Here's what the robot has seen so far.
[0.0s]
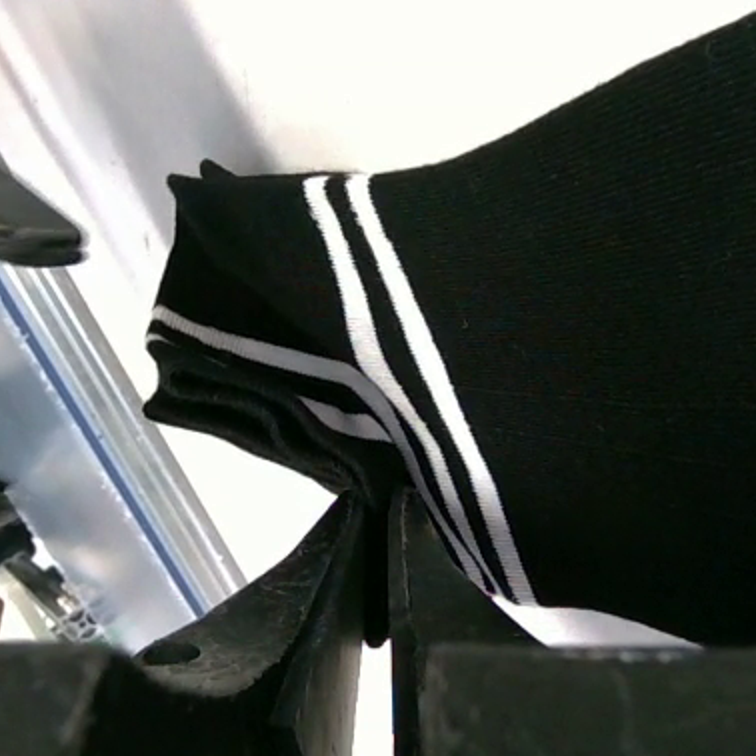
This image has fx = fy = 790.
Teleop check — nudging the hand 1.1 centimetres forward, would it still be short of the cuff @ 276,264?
yes
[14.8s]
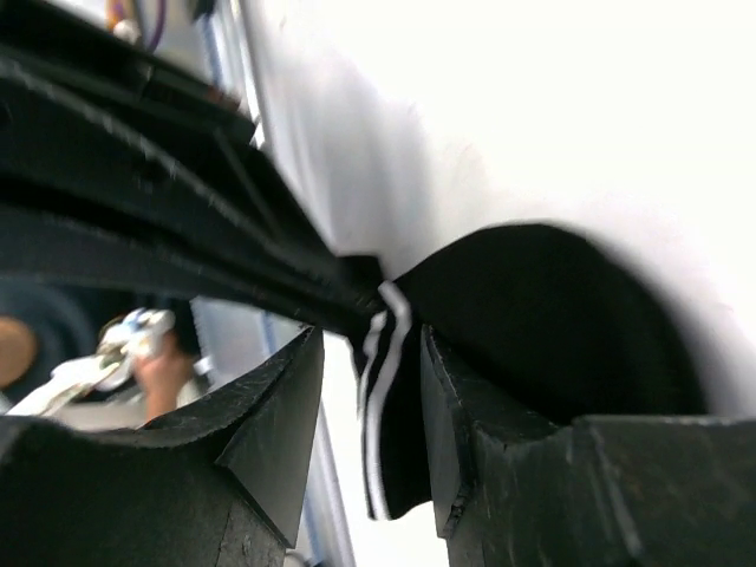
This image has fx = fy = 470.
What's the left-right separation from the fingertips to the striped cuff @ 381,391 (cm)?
0.3 right
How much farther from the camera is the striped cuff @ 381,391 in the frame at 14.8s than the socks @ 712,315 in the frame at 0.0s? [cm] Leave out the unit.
6.2
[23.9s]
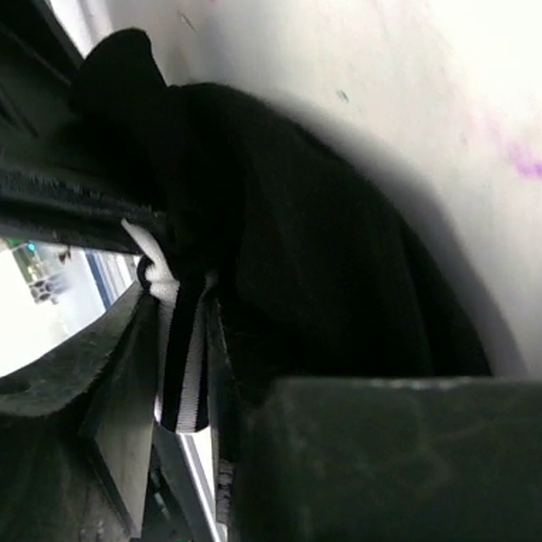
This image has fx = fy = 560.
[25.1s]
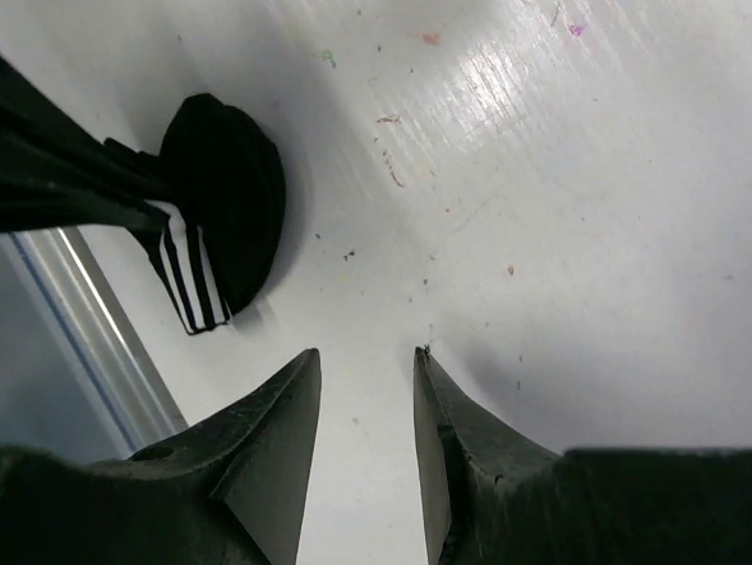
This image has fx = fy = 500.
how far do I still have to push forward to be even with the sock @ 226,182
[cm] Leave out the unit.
8.6
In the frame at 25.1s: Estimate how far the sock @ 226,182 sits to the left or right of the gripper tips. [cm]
5.9 left
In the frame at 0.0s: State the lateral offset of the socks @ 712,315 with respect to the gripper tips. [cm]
3.8 right
